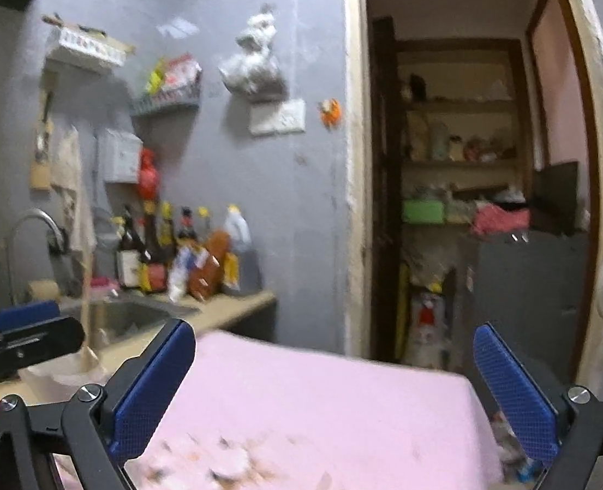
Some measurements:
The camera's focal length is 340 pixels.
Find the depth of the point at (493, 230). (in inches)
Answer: Looks like 59.5 in.
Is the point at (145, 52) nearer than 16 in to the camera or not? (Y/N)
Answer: N
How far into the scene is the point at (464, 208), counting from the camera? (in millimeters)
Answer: I'd say 1765 mm.
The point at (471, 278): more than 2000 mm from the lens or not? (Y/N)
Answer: N
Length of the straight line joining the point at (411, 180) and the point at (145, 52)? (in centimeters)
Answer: Straight line: 159.9 cm.
